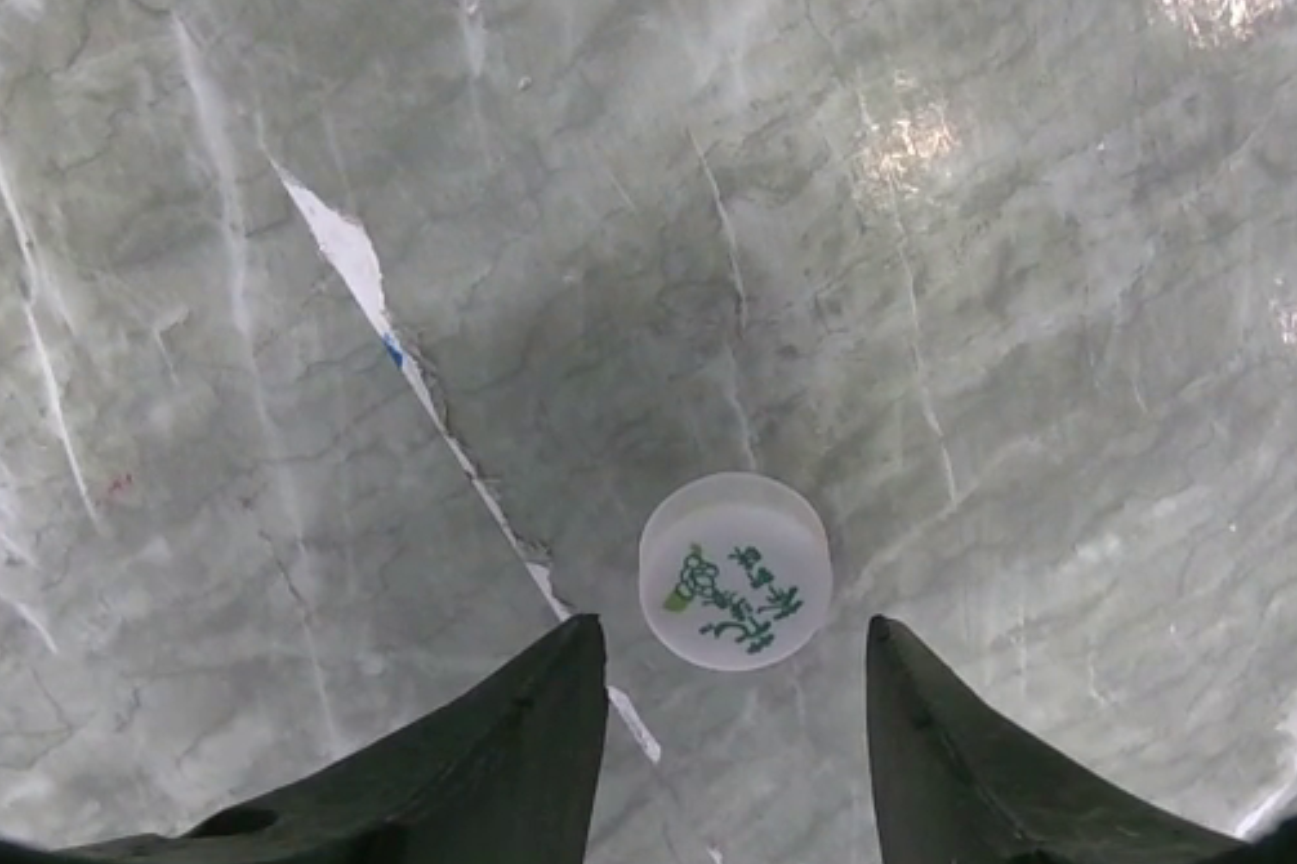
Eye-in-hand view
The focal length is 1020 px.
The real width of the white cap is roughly 3 cm.
